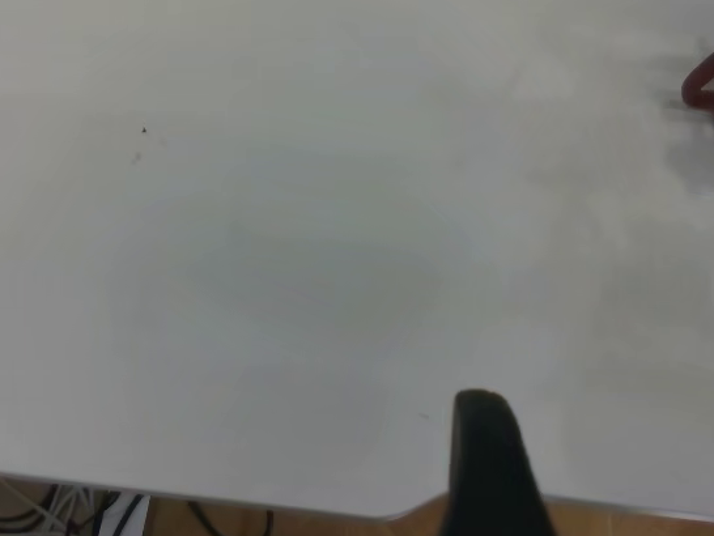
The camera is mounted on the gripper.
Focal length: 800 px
Question: What depth does the camera see point <415, 262> at?
Options: 1541 millimetres | 908 millimetres | 535 millimetres | 2617 millimetres
Answer: 535 millimetres

Question: I want to know how far point <50, 152> is from the camera.
Options: 812 millimetres | 550 millimetres | 373 millimetres | 1198 millimetres
Answer: 550 millimetres

Question: If you measured from the camera, would point <313, 186> or point <250, 534> be closer?
Options: point <250, 534> | point <313, 186>
Answer: point <313, 186>

